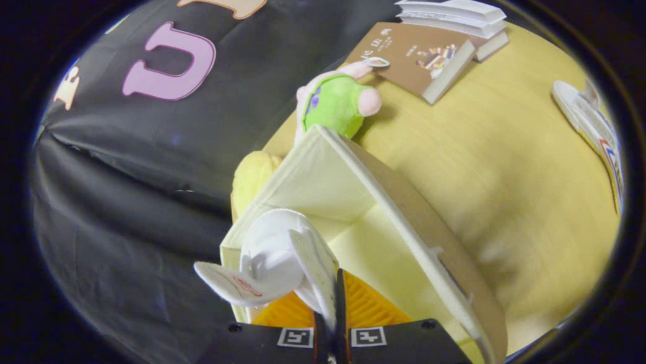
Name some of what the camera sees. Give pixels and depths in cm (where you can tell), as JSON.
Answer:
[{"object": "white shoe", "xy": [277, 262]}, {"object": "storage box", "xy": [364, 224], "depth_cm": 26.7}, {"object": "plush toy", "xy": [336, 101], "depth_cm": 27.9}]

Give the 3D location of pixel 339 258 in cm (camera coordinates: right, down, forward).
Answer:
(2.3, 12.5, 27.2)

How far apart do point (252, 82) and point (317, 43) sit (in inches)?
10.56

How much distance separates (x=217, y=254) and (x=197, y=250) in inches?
3.25

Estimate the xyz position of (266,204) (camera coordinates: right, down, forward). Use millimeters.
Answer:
(-57, 25, 195)

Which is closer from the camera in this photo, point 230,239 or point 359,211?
point 230,239

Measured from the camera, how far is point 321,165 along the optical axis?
0.178 m

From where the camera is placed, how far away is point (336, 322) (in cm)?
7.8

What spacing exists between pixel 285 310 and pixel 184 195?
88.7 cm

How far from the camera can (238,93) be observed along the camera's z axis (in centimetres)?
60.6

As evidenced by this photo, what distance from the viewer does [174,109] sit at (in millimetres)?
547

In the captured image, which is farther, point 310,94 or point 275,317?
point 310,94

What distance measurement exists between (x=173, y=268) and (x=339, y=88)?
762mm

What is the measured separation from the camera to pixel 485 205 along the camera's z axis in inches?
7.26

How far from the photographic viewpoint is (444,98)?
264 millimetres

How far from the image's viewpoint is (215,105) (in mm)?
607

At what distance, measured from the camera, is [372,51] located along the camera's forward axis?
13.66 inches
